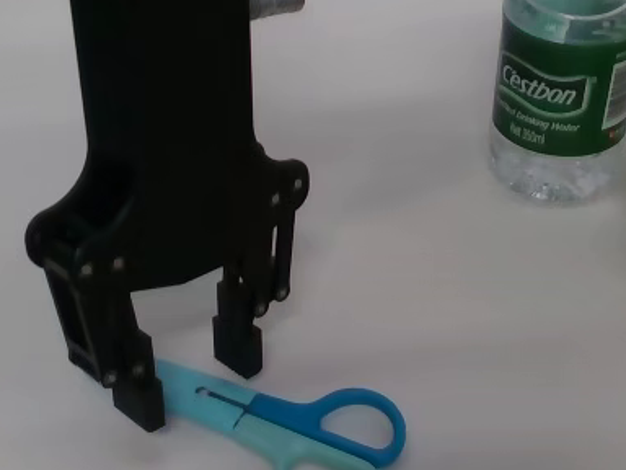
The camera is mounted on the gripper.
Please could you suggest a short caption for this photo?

Gripper reaching for blue scissors

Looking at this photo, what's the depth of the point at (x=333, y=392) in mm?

Roughly 356 mm from the viewpoint.

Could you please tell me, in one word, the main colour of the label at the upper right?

Green

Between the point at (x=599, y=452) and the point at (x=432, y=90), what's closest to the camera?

The point at (x=599, y=452), by the look of it.

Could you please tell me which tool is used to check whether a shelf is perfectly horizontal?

A spirit level

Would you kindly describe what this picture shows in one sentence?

A black two-fingered gripper is positioned over blue scissors on a pale surface, with a green-labelled Cestbon water bottle at the upper right.

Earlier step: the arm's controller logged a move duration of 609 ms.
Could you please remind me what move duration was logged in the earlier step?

The logged move duration was 609 ms.

